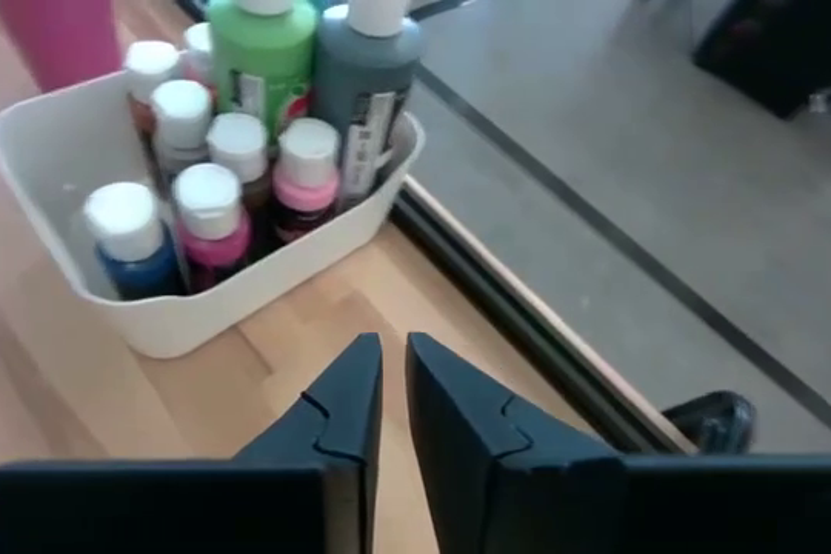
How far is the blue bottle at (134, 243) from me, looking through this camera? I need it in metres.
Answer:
0.201 metres
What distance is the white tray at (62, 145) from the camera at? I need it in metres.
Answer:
0.279 metres
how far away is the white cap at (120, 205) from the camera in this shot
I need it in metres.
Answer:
0.202 metres
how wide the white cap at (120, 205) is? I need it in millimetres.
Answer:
27 millimetres
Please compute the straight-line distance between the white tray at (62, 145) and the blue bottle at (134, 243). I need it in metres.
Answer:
0.124 metres
